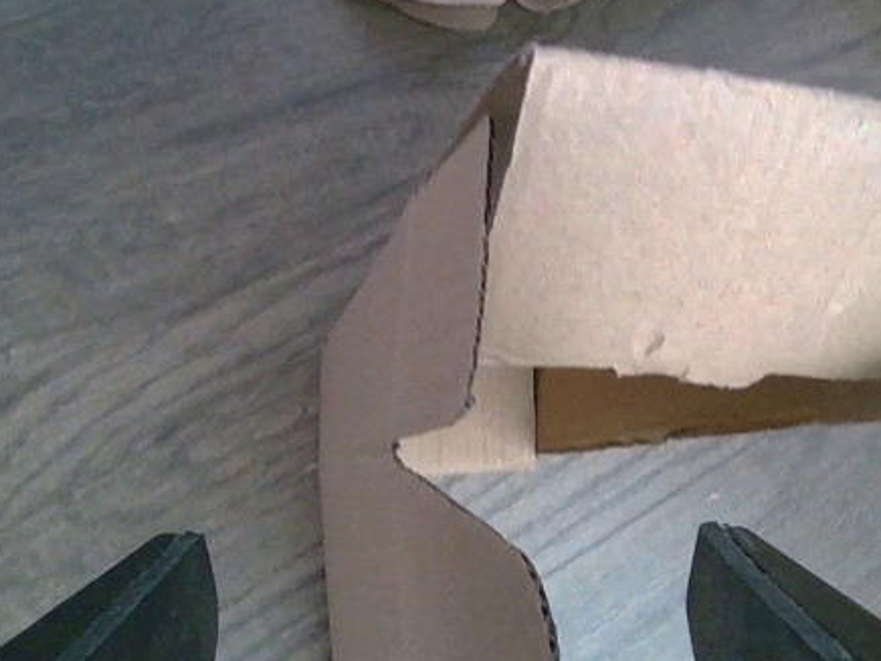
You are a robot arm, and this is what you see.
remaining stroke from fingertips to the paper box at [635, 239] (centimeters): 3.9
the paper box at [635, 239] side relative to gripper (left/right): right
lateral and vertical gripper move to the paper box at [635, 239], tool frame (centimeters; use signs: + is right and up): (2.7, 2.8)
